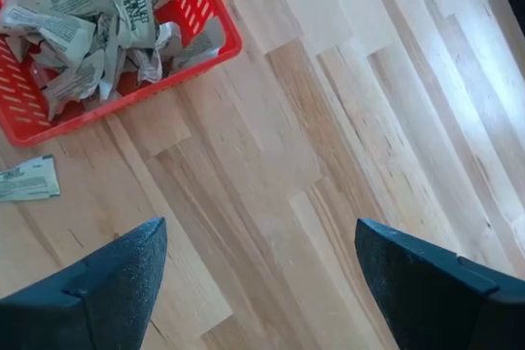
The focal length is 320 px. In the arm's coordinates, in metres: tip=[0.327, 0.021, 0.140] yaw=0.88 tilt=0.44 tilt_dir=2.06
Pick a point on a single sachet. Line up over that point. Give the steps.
Single sachet: at (7, 182)
Where the gripper would land: (215, 206)
Error right in the picture ≈ -0.147 m
Error up in the picture ≈ 0.018 m
Picture right, in the arm's axes = (cos(yaw), sin(yaw)) = (cos(0.88), sin(0.88)) = (0.637, 0.771)
Picture up, in the arm's axes = (-sin(yaw), cos(yaw)) = (-0.771, 0.637)
Move = error right · picture right + error up · picture up = -0.147 · (0.637, 0.771) + 0.018 · (-0.771, 0.637) = (-0.108, -0.102) m
New position = tip + move = (0.327, 0.021) + (-0.108, -0.102) = (0.219, -0.081) m
Length of the move = √((-0.108)² + (-0.102)²) = 0.149 m
Lined up already (within 0.02 m)? 0.149 ≥ 0.02, so no
